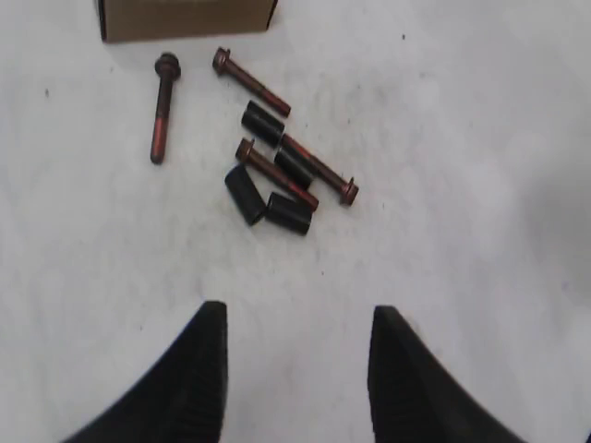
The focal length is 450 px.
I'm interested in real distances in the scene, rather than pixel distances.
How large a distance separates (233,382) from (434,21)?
0.349 m

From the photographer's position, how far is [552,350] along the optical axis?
0.997 feet

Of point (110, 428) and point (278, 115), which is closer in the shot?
point (110, 428)

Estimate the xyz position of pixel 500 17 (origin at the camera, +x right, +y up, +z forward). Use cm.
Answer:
(20.1, 18.2, 45.2)

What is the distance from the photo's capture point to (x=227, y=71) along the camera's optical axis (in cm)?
30.6

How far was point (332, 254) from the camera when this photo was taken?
11.19 inches

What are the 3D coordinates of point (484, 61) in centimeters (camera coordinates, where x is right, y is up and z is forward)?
(17.0, 12.7, 41.5)

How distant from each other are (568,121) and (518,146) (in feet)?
0.246

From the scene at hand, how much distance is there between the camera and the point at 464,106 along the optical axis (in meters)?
0.381

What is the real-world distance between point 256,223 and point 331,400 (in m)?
0.107

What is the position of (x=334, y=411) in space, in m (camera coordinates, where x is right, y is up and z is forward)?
(0.021, -0.114, 0.250)

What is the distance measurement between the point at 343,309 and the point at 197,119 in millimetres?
150

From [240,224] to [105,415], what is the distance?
198 millimetres

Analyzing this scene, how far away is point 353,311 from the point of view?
0.275 m

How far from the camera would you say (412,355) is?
0.307 feet

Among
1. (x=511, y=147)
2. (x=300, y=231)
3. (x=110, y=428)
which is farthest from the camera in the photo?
(x=511, y=147)

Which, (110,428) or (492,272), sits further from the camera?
(492,272)

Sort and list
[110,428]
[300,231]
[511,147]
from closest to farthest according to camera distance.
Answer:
[110,428], [300,231], [511,147]

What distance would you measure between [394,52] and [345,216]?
16.6 cm

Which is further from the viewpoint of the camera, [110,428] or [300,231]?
[300,231]

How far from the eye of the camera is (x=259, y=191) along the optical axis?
0.283 meters

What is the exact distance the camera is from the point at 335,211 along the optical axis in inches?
11.71

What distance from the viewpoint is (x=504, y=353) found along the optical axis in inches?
11.59
